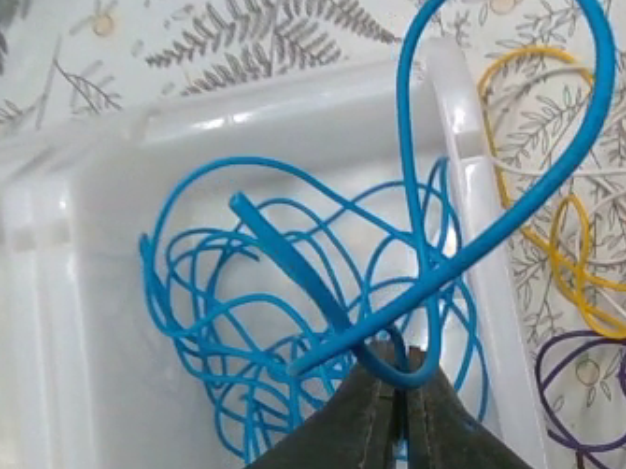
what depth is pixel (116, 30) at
0.311 meters
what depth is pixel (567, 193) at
0.251 meters
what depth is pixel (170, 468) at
0.218 meters
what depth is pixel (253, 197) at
0.277 meters
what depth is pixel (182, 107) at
0.250 meters
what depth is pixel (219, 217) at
0.277 meters
